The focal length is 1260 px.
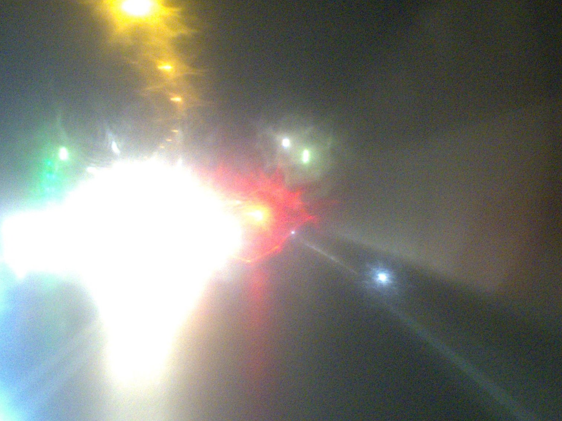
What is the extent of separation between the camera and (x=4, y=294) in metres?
12.9

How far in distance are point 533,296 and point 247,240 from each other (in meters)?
14.1

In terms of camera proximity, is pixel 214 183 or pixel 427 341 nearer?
pixel 427 341

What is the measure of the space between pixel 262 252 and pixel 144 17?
24.1ft

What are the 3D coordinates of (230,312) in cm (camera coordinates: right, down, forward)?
(-117, 231, 2888)

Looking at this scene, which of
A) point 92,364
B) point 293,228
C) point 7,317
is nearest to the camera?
point 92,364

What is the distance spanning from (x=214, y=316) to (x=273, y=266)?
177cm

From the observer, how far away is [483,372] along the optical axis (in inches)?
441

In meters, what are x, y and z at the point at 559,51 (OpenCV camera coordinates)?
(3.26, -1.84, 14.77)

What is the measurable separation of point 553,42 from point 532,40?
5.01 feet

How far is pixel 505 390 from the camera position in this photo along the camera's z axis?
33.0ft

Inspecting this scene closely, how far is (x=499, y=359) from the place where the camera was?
11063mm

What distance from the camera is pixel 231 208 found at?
28908 millimetres

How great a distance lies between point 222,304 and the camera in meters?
28.9

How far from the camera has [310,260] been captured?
2881 centimetres

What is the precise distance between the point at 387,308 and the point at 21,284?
6.57 meters

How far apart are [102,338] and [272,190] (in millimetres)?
15118

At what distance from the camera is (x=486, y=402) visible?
392 inches

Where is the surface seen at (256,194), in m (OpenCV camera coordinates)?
(-0.56, -0.37, 28.89)

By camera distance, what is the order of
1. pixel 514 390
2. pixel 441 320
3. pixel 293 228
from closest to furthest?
pixel 514 390 → pixel 441 320 → pixel 293 228

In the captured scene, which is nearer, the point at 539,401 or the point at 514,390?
the point at 539,401

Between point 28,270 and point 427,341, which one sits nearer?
point 28,270

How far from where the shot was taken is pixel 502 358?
36.9 feet
